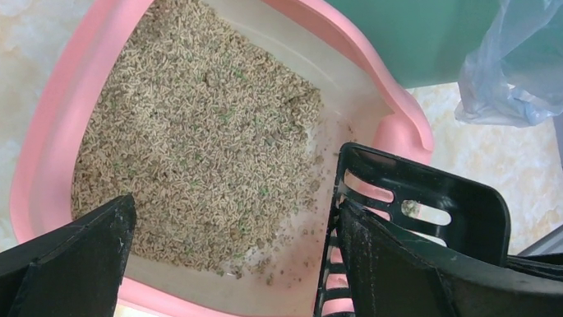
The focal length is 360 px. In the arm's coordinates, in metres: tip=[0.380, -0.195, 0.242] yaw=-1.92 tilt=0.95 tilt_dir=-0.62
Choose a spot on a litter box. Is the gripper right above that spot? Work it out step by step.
Litter box: pixel (251, 299)
Spot straight below the gripper: (157, 187)
Offset right in the image ≈ 0.107 m
Offset up in the image ≈ -0.126 m
Image right, in the arm's axes = (cos(yaw), sin(yaw)) = (cos(-1.92), sin(-1.92)) = (-0.342, -0.940)
Image up, in the arm's axes = (-sin(yaw), cos(yaw)) = (0.940, -0.342)
Move = offset right × image right + offset up × image up = 0.107 × (-0.342, -0.940) + (-0.126) × (0.940, -0.342) = (-0.155, -0.057) m
Target = tip + move = (0.380, -0.195) + (-0.155, -0.057) = (0.225, -0.252) m
Length of the move = √((-0.155)² + (-0.057)²) = 0.165 m
Lined up (within 0.02 m)? 0.165 ≥ 0.02, so no
